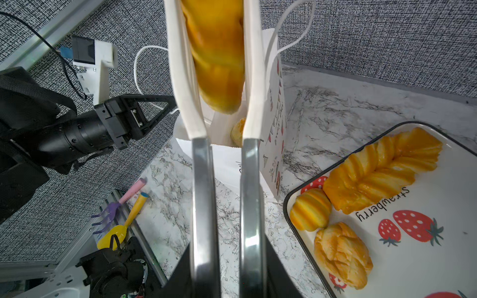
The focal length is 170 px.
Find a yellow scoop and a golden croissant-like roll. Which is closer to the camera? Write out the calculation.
Yellow scoop: at (120, 230), depth ≈ 52.4 cm
Golden croissant-like roll: at (341, 253), depth ≈ 28.9 cm
Compare the depths: 28.9 < 52.4
Answer: golden croissant-like roll
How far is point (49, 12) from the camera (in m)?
0.37
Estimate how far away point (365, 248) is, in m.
0.28
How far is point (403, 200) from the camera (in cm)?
32.3
